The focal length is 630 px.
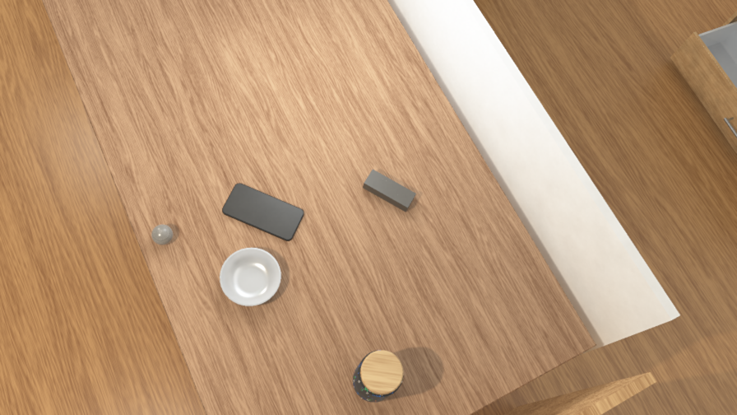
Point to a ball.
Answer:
[162, 235]

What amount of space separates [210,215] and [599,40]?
176.7 cm

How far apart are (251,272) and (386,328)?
0.295 metres

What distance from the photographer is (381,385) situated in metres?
1.097

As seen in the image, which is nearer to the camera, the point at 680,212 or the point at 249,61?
the point at 249,61

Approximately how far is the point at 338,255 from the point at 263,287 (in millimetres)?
167

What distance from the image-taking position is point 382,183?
4.453ft

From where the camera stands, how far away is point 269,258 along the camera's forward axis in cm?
126.6

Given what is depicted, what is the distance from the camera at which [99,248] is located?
6.180 ft

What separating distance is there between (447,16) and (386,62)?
0.607 ft

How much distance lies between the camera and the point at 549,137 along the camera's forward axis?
1.230 m

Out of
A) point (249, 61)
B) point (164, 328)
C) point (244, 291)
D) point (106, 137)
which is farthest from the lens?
point (164, 328)

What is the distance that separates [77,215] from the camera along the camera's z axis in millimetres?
1913

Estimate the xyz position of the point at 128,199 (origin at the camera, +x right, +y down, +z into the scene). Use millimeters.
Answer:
(-495, -16, 1302)

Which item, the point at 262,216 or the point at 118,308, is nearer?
the point at 262,216

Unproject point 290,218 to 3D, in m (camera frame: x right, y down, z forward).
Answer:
(-0.163, 0.023, 1.320)

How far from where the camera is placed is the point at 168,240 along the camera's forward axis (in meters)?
1.252

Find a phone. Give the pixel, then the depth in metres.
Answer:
(263, 212), 1.319 metres

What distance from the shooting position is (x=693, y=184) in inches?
87.47

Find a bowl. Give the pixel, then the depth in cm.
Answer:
(250, 277), 126.7 cm

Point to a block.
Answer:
[389, 190]
